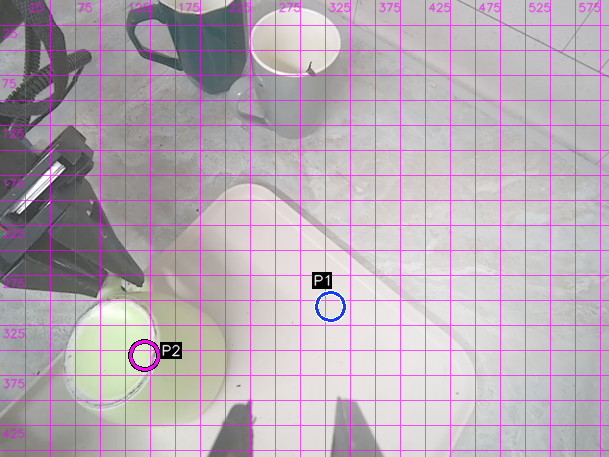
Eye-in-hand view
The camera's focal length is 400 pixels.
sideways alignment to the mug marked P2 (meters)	0.083 left
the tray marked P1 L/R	right
